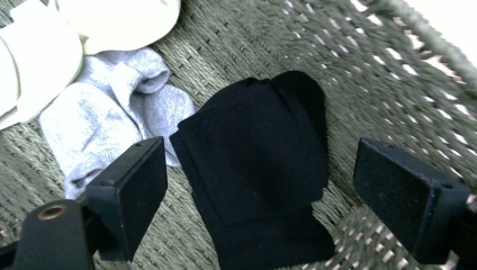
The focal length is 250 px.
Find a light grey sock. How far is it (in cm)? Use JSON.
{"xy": [119, 107], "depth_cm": 16.2}
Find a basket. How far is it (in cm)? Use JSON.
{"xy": [396, 78], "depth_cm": 11.8}
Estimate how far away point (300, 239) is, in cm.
18.1
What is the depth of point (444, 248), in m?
0.06
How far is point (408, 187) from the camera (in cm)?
6.9
